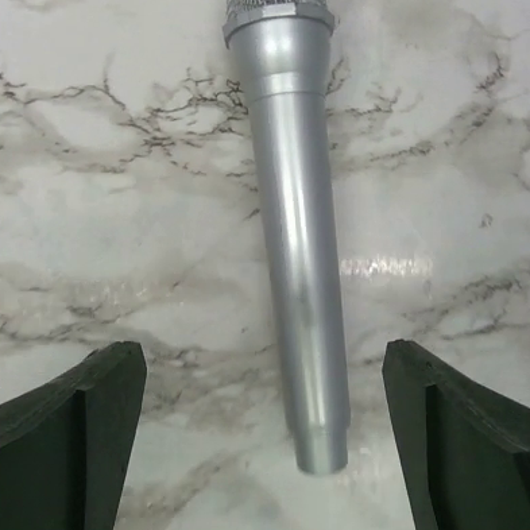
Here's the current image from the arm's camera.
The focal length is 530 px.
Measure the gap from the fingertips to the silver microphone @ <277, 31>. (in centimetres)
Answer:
14.3 cm
